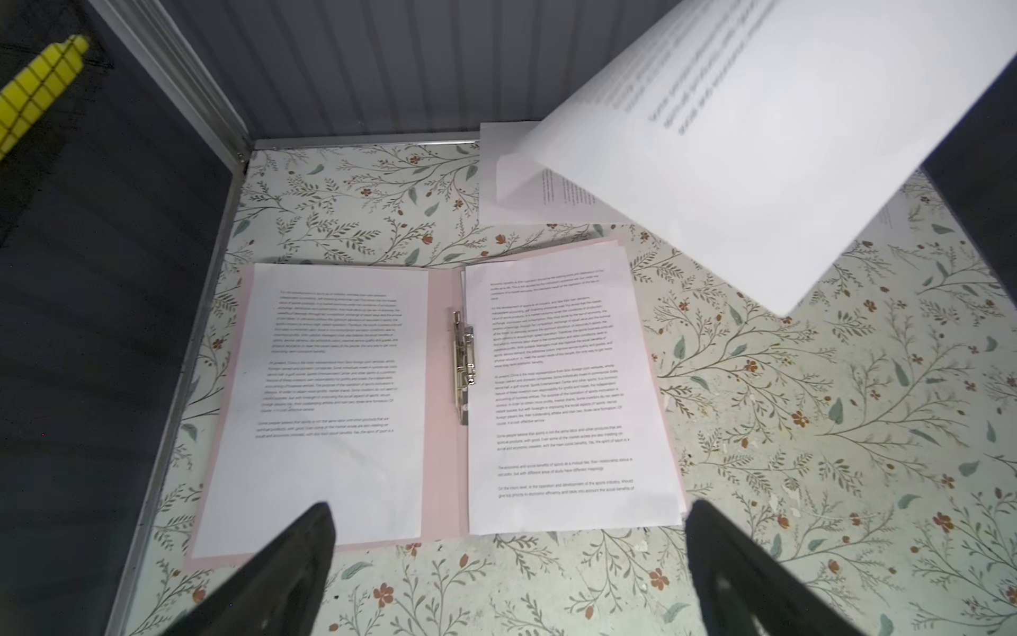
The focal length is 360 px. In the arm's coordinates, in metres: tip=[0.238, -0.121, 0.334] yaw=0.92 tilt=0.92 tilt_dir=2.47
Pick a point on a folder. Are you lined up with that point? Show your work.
Folder: at (440, 330)
Where the gripper would land if it went straight down: (498, 509)
Error right in the image ≈ -0.075 m
Error up in the image ≈ 0.191 m
Image right, in the arm's axes = (cos(yaw), sin(yaw)) = (cos(0.92), sin(0.92)) = (0.606, 0.796)
Image up, in the arm's axes = (-sin(yaw), cos(yaw)) = (-0.796, 0.606)
Move = error right × image right + error up × image up = -0.075 × (0.606, 0.796) + 0.191 × (-0.796, 0.606) = (-0.197, 0.056) m
New position = tip + move = (0.238, -0.121) + (-0.197, 0.056) = (0.041, -0.065) m
Length of the move = √((-0.197)² + 0.056²) = 0.205 m
Lined up (within 0.02 m)? 0.205 ≥ 0.02, so no
